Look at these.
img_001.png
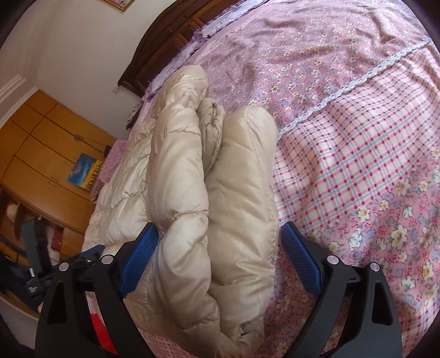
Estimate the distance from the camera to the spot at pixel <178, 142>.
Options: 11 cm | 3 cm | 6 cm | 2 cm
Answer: 11 cm
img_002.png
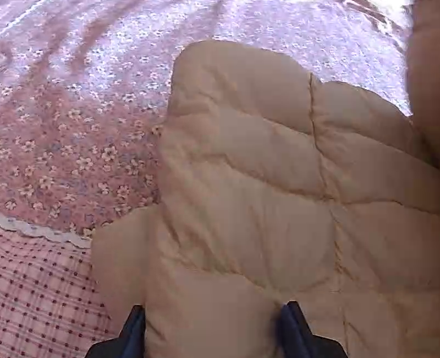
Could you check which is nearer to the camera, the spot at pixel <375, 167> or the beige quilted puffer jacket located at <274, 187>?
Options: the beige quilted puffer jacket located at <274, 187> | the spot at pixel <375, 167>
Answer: the beige quilted puffer jacket located at <274, 187>
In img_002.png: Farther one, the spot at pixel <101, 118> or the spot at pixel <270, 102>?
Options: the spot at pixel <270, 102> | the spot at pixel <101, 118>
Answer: the spot at pixel <101, 118>
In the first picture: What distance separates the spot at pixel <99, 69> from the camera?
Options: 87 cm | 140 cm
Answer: 140 cm
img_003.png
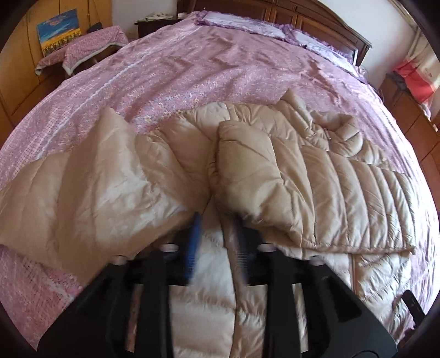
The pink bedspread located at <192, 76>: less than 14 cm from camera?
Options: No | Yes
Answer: No
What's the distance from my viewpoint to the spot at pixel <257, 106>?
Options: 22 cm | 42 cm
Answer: 22 cm
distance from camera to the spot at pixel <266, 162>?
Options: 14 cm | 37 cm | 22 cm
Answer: 14 cm
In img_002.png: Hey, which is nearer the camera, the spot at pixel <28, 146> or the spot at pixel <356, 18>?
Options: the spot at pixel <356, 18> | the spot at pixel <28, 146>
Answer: the spot at pixel <28, 146>
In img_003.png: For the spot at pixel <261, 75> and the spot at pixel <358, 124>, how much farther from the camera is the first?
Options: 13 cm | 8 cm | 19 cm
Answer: 13 cm
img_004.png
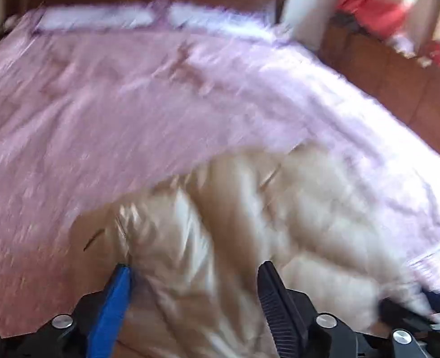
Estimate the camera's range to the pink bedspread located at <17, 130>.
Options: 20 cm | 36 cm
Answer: 36 cm
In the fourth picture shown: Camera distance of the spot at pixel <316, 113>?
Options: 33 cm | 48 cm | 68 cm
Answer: 68 cm
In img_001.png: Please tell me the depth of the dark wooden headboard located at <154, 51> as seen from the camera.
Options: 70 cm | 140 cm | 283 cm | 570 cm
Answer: 140 cm
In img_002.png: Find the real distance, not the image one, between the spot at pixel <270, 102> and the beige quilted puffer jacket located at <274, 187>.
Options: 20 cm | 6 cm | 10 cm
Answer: 6 cm
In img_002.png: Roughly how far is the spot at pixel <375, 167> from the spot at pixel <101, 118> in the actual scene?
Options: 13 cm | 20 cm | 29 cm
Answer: 20 cm
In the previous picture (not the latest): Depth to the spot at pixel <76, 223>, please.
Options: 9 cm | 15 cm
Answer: 9 cm
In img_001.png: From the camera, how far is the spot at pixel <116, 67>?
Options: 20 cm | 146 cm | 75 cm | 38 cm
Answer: 146 cm
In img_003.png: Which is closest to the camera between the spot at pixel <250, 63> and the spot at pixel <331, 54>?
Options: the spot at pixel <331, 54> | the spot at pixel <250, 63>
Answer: the spot at pixel <250, 63>
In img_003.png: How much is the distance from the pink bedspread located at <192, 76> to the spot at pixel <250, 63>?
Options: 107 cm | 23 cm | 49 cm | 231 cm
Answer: 23 cm
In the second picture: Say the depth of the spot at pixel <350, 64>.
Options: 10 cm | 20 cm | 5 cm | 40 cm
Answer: 40 cm
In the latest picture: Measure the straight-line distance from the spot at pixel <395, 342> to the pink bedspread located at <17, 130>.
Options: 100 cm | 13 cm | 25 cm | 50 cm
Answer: 50 cm
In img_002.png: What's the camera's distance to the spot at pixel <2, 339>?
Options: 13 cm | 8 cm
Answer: 13 cm
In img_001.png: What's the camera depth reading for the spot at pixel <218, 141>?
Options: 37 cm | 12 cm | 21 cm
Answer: 12 cm
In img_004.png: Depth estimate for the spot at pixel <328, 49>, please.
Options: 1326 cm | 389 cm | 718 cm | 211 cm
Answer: 211 cm
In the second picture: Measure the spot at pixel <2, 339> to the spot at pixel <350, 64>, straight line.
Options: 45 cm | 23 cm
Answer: 45 cm
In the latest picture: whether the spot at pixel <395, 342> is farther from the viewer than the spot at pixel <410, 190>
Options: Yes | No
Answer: No
